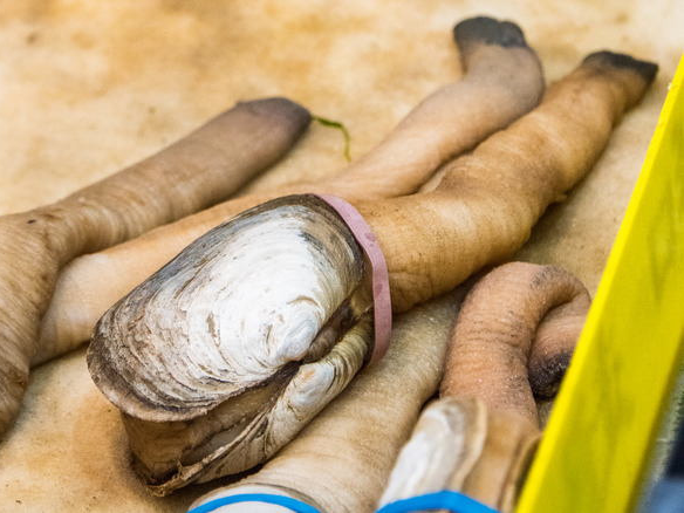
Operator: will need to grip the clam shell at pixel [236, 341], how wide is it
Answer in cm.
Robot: Around 9.0 centimetres.
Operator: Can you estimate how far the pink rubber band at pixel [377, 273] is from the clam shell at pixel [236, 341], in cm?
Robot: Around 7.9 centimetres.
